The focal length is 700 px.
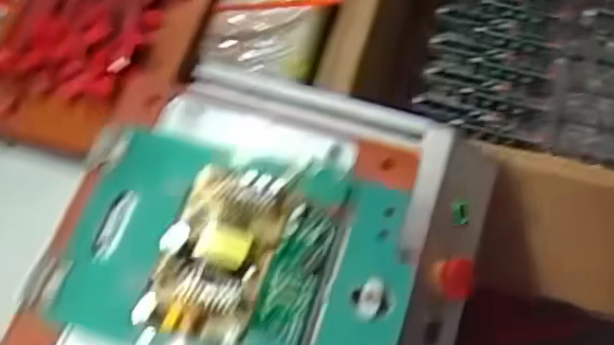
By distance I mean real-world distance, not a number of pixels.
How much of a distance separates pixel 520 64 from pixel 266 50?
305 millimetres

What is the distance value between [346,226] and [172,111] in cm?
14.5

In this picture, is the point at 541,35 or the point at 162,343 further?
the point at 541,35

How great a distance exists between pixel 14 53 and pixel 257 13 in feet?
0.86

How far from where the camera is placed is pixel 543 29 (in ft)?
2.68

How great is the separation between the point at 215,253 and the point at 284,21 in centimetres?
37.7

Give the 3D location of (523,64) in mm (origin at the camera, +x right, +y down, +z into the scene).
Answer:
(255, -127, 800)

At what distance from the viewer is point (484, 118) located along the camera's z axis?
2.560ft

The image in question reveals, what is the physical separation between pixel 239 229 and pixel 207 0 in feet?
0.74

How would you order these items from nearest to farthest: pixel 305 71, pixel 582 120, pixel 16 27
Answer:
pixel 16 27, pixel 305 71, pixel 582 120

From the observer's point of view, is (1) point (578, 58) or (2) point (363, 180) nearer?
(2) point (363, 180)

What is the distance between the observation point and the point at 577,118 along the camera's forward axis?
0.80 m

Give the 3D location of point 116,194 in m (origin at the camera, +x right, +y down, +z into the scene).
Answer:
(-0.115, 0.013, 0.440)

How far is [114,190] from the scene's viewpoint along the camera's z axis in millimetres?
440

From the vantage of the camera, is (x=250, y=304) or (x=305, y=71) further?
(x=305, y=71)

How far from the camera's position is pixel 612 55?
811 mm

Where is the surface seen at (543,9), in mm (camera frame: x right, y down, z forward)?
(290, -200, 828)

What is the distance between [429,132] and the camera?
510 millimetres

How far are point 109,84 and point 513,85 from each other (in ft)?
1.55

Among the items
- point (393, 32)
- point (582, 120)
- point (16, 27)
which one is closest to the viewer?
point (16, 27)

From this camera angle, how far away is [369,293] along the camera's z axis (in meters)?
0.39

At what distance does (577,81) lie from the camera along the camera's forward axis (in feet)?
2.65

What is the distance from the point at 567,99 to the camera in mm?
804
